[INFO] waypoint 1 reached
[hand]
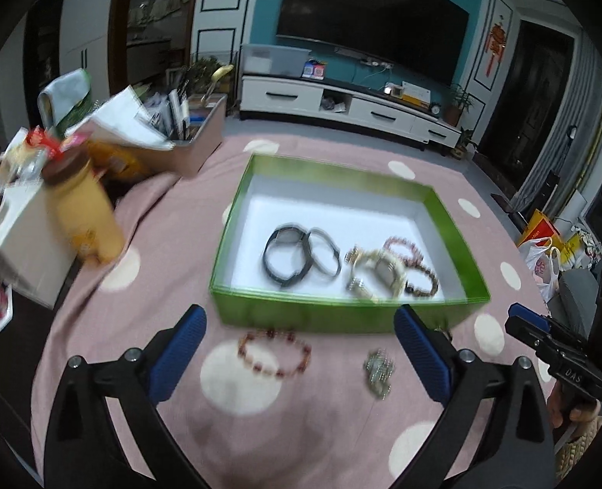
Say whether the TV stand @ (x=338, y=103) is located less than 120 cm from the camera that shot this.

no

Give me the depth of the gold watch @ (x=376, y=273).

around 27.6 cm

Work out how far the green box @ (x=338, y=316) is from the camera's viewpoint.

around 18.6 cm

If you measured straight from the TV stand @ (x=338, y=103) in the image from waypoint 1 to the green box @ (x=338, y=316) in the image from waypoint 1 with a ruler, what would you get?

around 193.9 cm

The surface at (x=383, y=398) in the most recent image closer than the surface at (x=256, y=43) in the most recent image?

yes

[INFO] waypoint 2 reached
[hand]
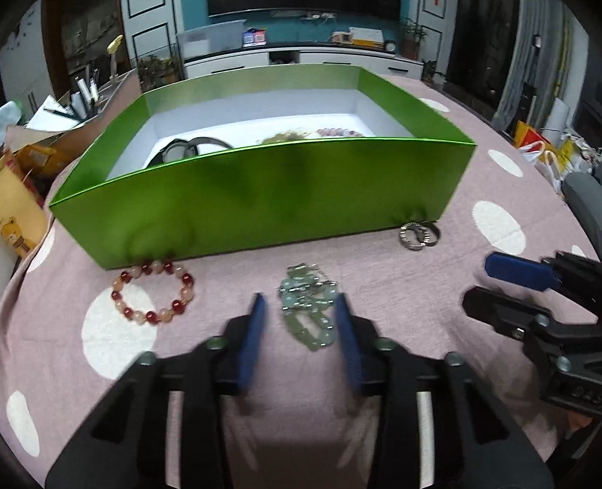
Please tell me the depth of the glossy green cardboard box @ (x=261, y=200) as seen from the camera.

around 12.0 cm

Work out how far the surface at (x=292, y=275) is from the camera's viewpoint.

around 14.1 cm

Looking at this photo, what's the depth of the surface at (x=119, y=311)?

around 12.0 cm

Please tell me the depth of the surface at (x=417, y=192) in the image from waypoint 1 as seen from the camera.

around 33.3 cm

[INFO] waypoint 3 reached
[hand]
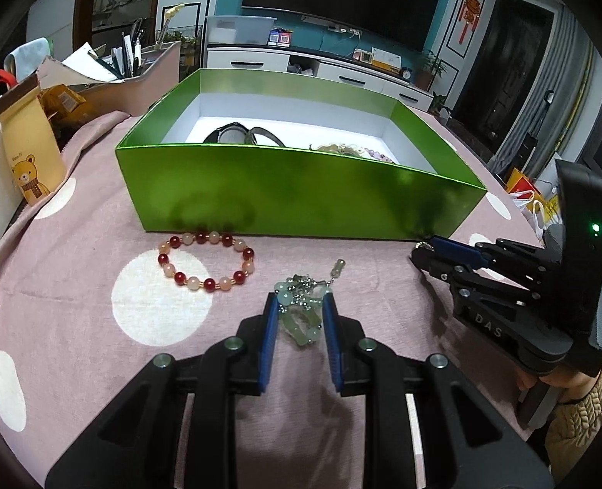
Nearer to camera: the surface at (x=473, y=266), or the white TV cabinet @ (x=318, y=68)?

the surface at (x=473, y=266)

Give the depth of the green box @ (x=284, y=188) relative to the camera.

around 13.7 cm

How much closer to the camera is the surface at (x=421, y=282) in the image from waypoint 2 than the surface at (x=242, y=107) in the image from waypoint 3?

12.9 cm

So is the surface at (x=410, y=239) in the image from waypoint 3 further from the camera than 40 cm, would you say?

no

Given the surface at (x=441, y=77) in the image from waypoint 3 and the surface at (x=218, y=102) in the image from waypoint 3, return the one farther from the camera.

the surface at (x=441, y=77) in the image from waypoint 3

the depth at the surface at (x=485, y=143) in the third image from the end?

around 205.0 cm

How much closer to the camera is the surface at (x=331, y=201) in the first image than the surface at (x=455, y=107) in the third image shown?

172.4 cm

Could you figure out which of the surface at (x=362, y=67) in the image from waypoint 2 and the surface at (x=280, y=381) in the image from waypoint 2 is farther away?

the surface at (x=362, y=67) in the image from waypoint 2

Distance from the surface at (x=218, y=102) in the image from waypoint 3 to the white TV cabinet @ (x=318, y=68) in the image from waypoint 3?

around 167.1 cm

